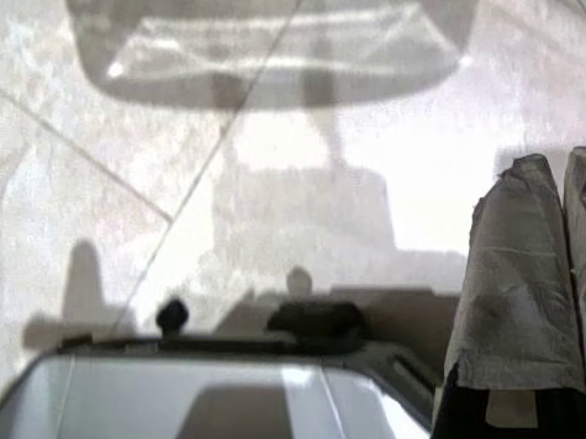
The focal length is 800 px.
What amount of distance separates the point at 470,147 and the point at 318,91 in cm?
15.4

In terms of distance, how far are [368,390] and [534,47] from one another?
0.335m

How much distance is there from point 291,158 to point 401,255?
14.0 centimetres

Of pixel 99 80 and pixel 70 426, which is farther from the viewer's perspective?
pixel 99 80

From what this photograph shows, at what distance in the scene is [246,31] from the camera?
2.586 ft

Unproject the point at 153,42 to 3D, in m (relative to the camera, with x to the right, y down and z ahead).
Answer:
(-0.129, -0.173, 0.834)

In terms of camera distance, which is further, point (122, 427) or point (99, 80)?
point (99, 80)

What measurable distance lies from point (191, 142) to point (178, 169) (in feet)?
0.102

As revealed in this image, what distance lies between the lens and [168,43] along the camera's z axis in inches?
32.54

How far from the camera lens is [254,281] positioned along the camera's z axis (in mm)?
814

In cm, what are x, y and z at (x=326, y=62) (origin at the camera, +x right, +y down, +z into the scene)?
(3.3, -14.5, 75.5)

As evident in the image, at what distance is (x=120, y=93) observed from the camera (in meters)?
0.857

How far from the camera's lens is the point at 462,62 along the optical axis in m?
0.697

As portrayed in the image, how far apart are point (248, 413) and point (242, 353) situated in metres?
0.040

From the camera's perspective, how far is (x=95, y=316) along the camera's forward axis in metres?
0.904

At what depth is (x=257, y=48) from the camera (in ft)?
2.576

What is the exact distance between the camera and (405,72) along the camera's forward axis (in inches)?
28.40

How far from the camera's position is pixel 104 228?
0.885m

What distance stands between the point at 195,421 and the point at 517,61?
0.387 meters

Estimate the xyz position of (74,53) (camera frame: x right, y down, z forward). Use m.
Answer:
(-0.209, -0.166, 0.875)
